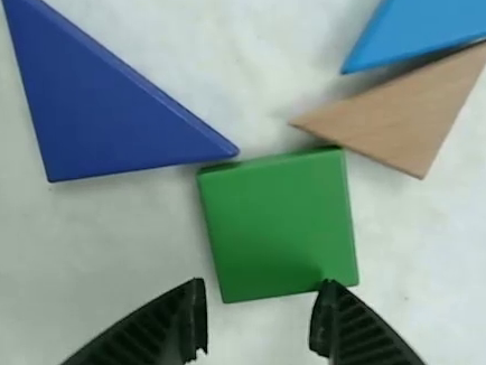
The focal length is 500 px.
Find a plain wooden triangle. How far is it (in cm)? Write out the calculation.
Position in the image: (407, 113)
Opposite edges: (392, 79), (428, 168)
Size in the image = √((428 - 392)² + (168 - 79)²) = 96 px
True size ≈ 2.2 cm
Distance = focal length × true size / size in the image = 500 × 2.2 / 96 = 11.5 cm
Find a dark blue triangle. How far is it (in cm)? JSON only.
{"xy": [93, 108], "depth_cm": 11.7}
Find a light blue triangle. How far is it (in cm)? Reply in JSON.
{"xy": [446, 1], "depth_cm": 10.3}
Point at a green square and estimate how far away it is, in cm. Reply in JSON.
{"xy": [277, 220], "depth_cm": 12.2}
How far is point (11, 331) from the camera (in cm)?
14.8
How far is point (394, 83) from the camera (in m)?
0.111
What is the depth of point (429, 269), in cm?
13.2
